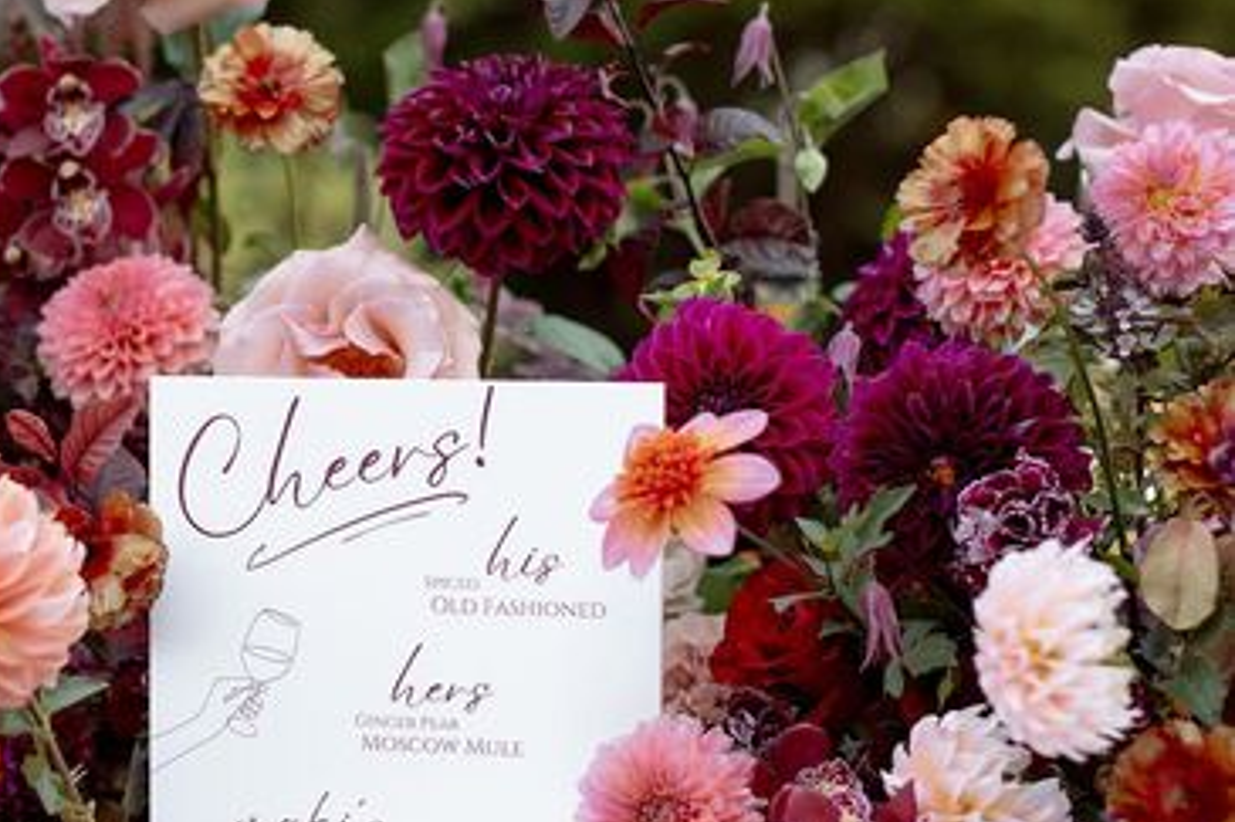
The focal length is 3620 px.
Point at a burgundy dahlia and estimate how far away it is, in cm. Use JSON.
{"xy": [952, 441], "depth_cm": 137.6}
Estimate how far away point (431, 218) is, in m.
1.516
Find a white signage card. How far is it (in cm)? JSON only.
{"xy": [394, 698], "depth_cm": 144.3}
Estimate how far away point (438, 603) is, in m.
1.437
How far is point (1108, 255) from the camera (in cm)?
140.7
